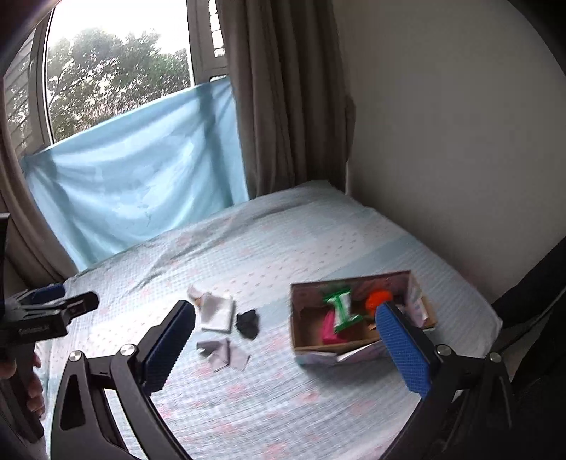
- Tell me how far it is between the spot at pixel (400, 397) and the spot at pixel (404, 102).
[A] 664 millimeters [B] 964 millimeters
- [B] 964 millimeters
- am i right that the spot at pixel (356, 207) is further from camera than the spot at pixel (311, 262)
[A] Yes [B] No
- [A] Yes
- I want the depth gap: how far behind the spot at pixel (400, 397) is the spot at pixel (364, 336)?
[A] 140 millimeters [B] 86 millimeters
- [A] 140 millimeters
- How far into the scene is the spot at pixel (404, 102), counting from the camera?
[A] 5999 millimeters [B] 629 millimeters [C] 1335 millimeters [D] 2830 millimeters
- [B] 629 millimeters
- what is distance of the spot at pixel (348, 114) to the camera
[A] 921 millimeters [B] 1483 millimeters [C] 2387 millimeters
- [A] 921 millimeters
- Is the separation between the spot at pixel (151, 120) and the camera under 2000 millimeters?
[A] Yes [B] No
- [A] Yes
